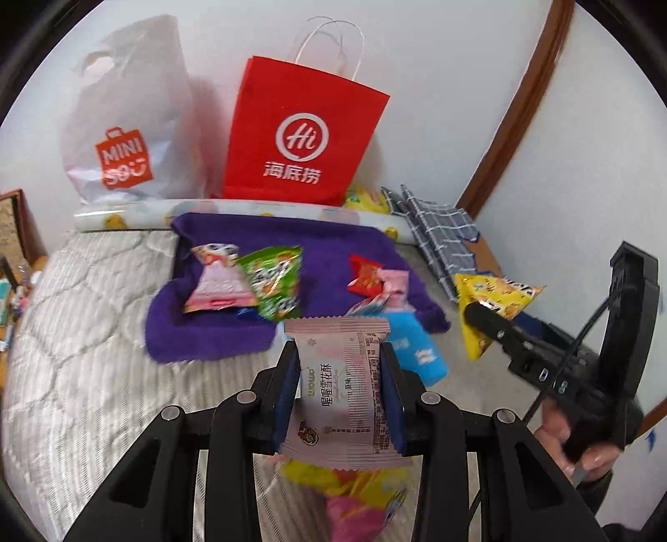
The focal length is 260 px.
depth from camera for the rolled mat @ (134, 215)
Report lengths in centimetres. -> It's 27.3cm away.
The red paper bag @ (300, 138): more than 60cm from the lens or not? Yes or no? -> no
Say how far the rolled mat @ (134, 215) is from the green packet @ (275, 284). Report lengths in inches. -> Close to 10.2in.
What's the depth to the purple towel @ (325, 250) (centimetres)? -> Close to 40.9cm.
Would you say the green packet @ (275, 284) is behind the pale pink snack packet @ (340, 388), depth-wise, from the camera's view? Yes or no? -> yes
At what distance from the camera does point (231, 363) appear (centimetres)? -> 22.5cm from the camera.
